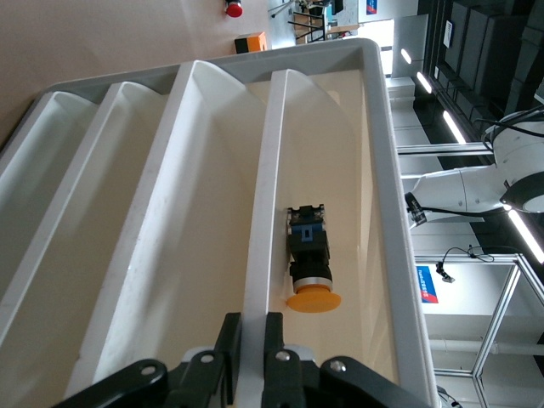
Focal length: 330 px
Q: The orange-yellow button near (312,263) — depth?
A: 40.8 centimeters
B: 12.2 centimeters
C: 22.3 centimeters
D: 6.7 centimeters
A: C
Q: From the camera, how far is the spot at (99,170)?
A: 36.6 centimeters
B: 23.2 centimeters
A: B
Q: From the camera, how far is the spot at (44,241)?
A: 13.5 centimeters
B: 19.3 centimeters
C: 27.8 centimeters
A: B
